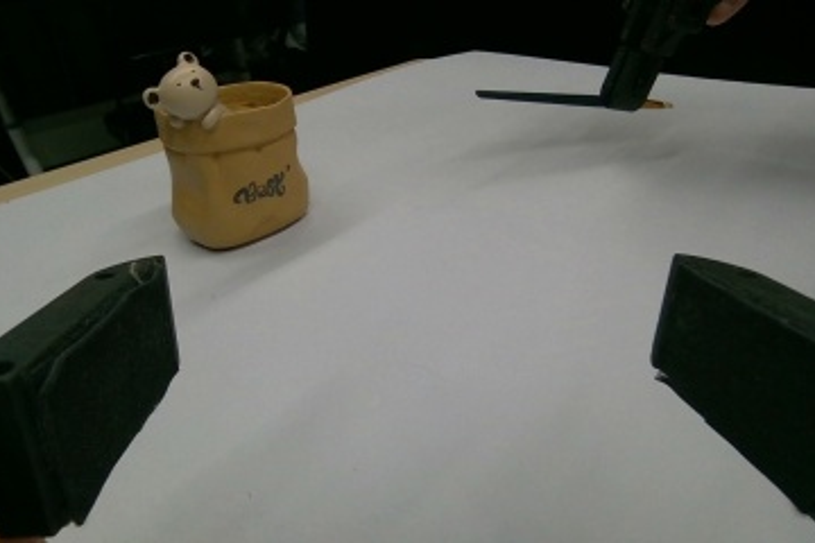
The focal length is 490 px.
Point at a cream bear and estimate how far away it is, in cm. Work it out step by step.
Pixel: (184, 89)
Edges: (171, 117), (210, 75)
Size in the image = √((210 − 171)² + (117 − 75)²) = 57 px
Actual size ≈ 2.8 cm
Depth = focal length × actual size ÷ size in the image = 490 × 2.8 ÷ 57 = 24.1 cm
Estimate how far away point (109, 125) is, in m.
1.241
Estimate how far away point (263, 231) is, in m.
0.295
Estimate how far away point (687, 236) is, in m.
0.277
